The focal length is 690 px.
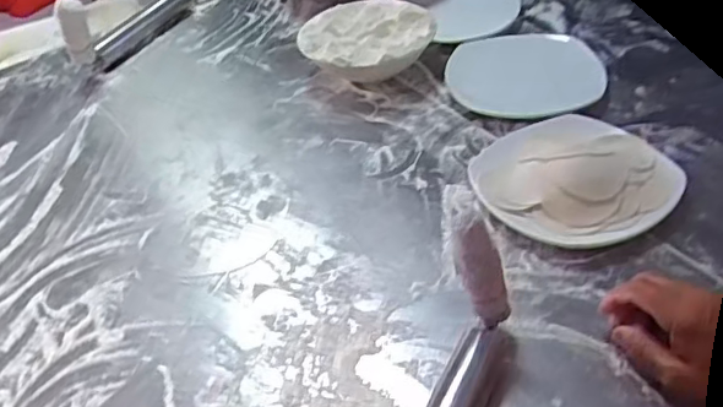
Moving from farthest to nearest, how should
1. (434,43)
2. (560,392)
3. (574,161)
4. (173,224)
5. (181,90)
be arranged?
(181,90) > (434,43) > (173,224) > (574,161) > (560,392)

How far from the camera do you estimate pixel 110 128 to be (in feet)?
2.92

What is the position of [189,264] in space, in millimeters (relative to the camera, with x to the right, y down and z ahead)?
(-169, 60, 682)

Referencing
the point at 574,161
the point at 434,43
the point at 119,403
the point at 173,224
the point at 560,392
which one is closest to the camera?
the point at 560,392

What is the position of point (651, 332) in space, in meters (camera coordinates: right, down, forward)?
(0.208, 0.093, 0.498)

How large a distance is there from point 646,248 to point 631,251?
1.3 centimetres

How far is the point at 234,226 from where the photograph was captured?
0.71 metres

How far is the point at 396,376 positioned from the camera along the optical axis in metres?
0.56

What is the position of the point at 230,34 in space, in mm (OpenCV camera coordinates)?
(-194, -251, 1033)

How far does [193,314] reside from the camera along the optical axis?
0.62 meters

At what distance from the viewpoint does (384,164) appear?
74.2 cm

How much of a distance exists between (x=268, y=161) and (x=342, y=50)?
171mm

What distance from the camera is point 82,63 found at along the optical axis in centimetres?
101.5

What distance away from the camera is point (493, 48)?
83.9 cm

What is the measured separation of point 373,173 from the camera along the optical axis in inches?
29.10

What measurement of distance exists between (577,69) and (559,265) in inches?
12.50

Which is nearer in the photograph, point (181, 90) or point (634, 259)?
point (634, 259)

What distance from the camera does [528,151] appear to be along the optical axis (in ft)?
2.21

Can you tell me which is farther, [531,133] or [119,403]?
[531,133]

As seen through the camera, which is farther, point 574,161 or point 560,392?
point 574,161

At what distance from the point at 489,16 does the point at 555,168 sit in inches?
11.80

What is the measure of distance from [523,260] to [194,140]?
43.2 centimetres

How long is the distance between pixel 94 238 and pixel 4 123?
1.083ft
